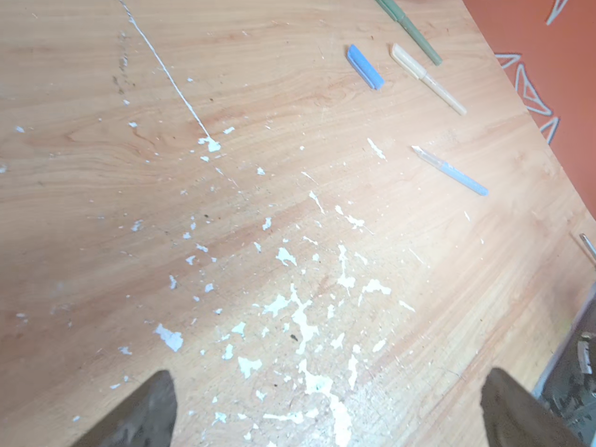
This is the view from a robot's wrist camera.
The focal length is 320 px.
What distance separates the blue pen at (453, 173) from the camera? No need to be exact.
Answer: 15 in
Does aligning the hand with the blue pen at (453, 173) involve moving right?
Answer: yes
